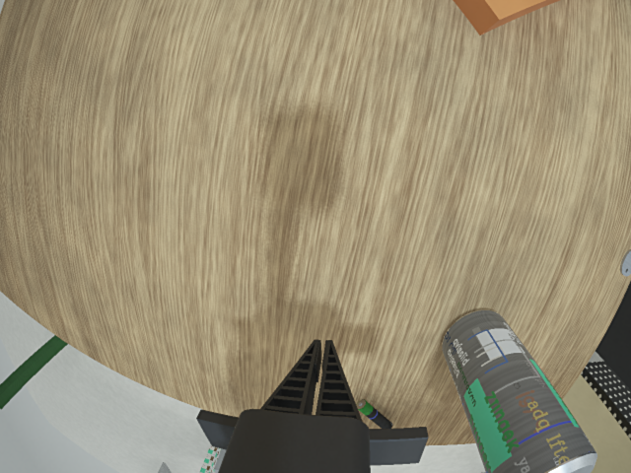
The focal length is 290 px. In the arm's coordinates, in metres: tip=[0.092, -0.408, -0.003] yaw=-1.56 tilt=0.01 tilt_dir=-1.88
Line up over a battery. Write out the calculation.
Battery: pixel (374, 415)
Where the gripper would land: (330, 307)
Gap right in the picture ≈ 0.034 m
Gap up in the picture ≈ -0.107 m
Picture right, in the arm's axes = (cos(yaw), sin(yaw)) = (cos(-1.56), sin(-1.56)) = (0.011, -1.000)
Picture up, in the arm's axes = (-sin(yaw), cos(yaw)) = (1.000, 0.011)
Move = gap right * picture right + gap up * picture up = 0.034 * (0.011, -1.000) + (-0.107) * (1.000, 0.011) = (-0.107, -0.035) m
Target = tip + move = (0.092, -0.408) + (-0.107, -0.035) = (-0.015, -0.443) m
Distance to move = sqrt((-0.107)^2 + (-0.035)^2) = 0.113 m
Lined up before moving (within 0.02 m)? 0.113 >= 0.02, so no
